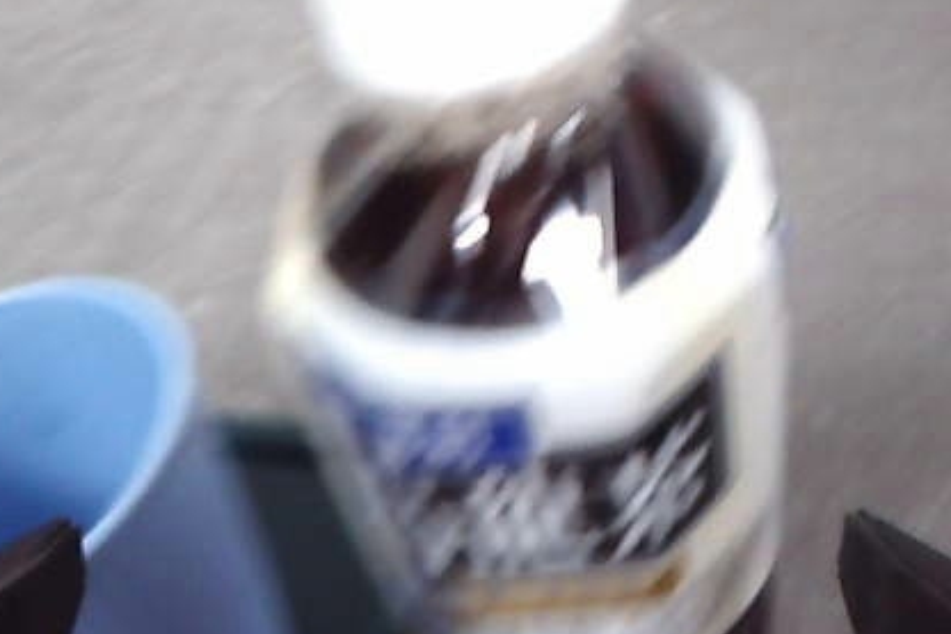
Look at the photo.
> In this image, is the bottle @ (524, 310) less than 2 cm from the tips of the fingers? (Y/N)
N
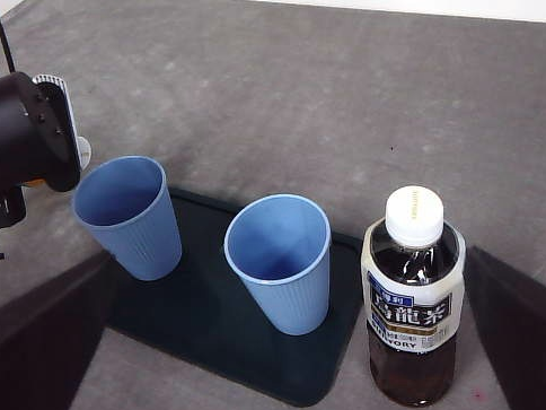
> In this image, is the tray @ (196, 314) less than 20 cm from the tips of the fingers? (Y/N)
N
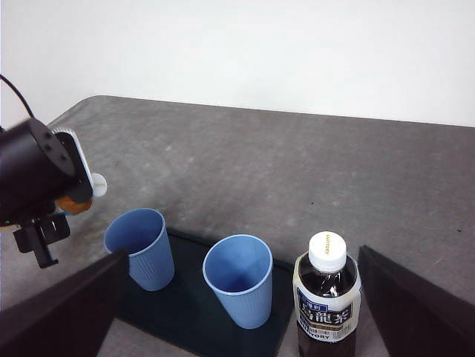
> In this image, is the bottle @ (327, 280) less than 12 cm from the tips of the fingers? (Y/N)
N
